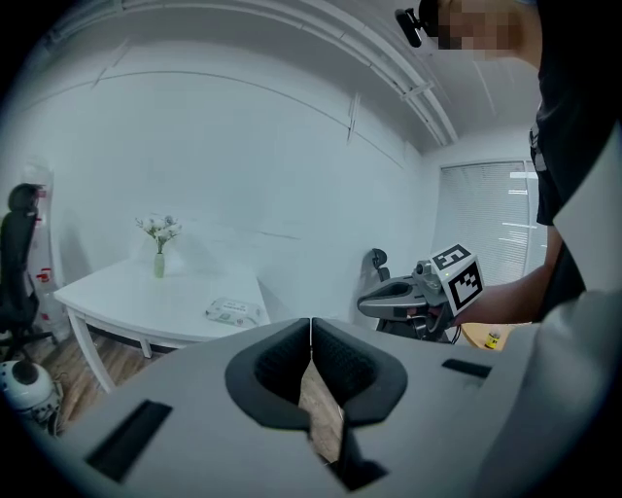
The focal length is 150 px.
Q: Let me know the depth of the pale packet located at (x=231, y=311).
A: about 49.8 centimetres
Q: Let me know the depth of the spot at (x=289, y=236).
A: about 117.7 centimetres
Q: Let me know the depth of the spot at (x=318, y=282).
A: about 138.0 centimetres
